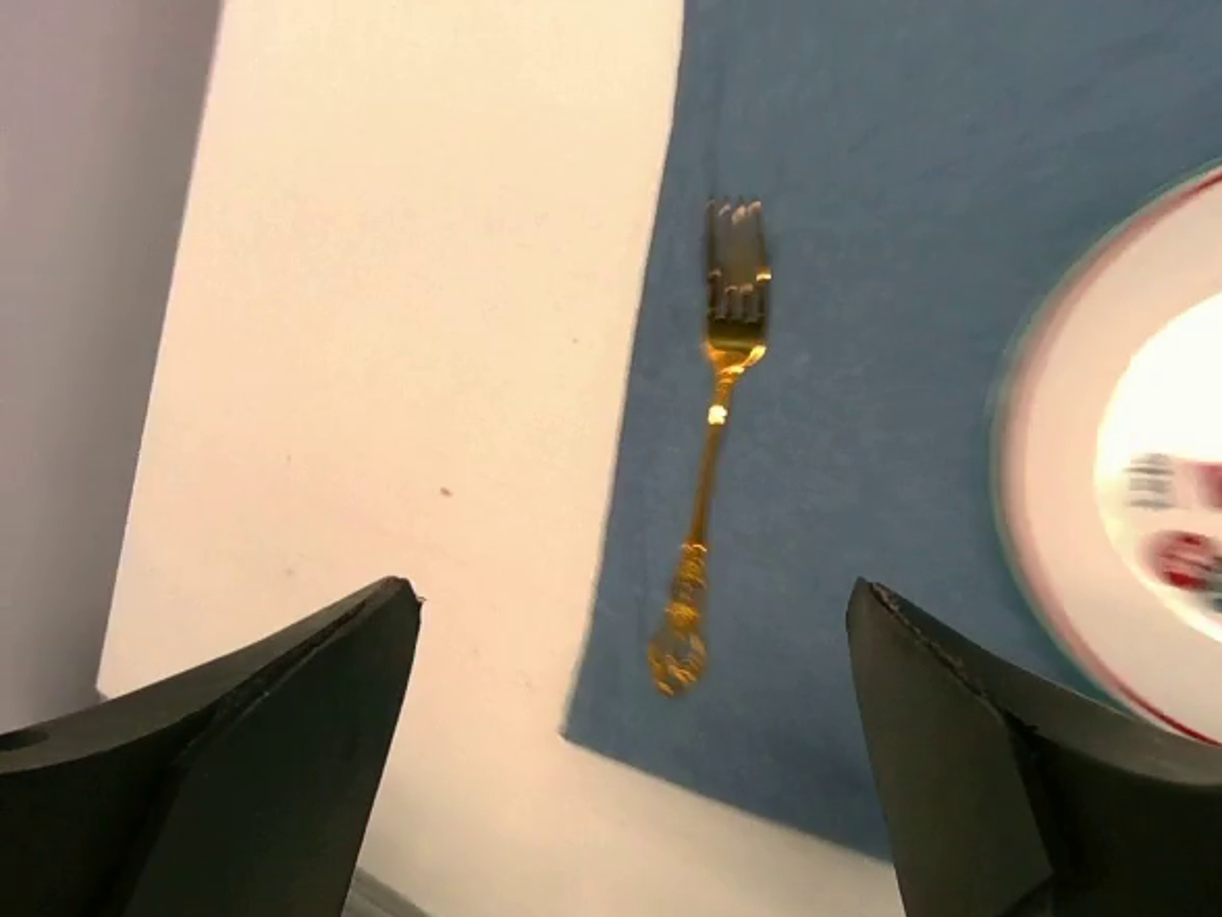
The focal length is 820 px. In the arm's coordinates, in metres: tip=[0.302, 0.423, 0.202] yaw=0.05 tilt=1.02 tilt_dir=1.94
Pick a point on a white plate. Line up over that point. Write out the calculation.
White plate: pixel (1166, 414)
Going straight down, the gripper lands at: (863, 578)
Error right in the picture ≈ 0.100 m
Error up in the picture ≈ 0.054 m
Picture right, in the arm's axes = (cos(yaw), sin(yaw)) = (cos(0.05), sin(0.05)) = (0.999, 0.050)
Picture up, in the arm's axes = (-sin(yaw), cos(yaw)) = (-0.050, 0.999)
Move = error right · picture right + error up · picture up = 0.100 · (0.999, 0.050) + 0.054 · (-0.050, 0.999) = (0.097, 0.059) m
Target = tip + move = (0.302, 0.423) + (0.097, 0.059) = (0.399, 0.482) m
Length of the move = √(0.097² + 0.059²) = 0.114 m
Lined up to begin with (within 0.02 m)? 0.114 ≥ 0.02, so no
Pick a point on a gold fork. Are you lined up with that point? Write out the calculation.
Gold fork: pixel (736, 244)
Going straight down, the gripper lands at: (863, 578)
Error right in the picture ≈ -0.047 m
Error up in the picture ≈ 0.133 m
Picture right, in the arm's axes = (cos(yaw), sin(yaw)) = (cos(0.05), sin(0.05)) = (0.999, 0.050)
Picture up, in the arm's axes = (-sin(yaw), cos(yaw)) = (-0.050, 0.999)
Move = error right · picture right + error up · picture up = -0.047 · (0.999, 0.050) + 0.133 · (-0.050, 0.999) = (-0.054, 0.131) m
Target = tip + move = (0.302, 0.423) + (-0.054, 0.131) = (0.248, 0.554) m
Length of the move = √((-0.054)² + 0.131²) = 0.142 m
Lined up (within 0.02 m)? 0.142 ≥ 0.02, so no
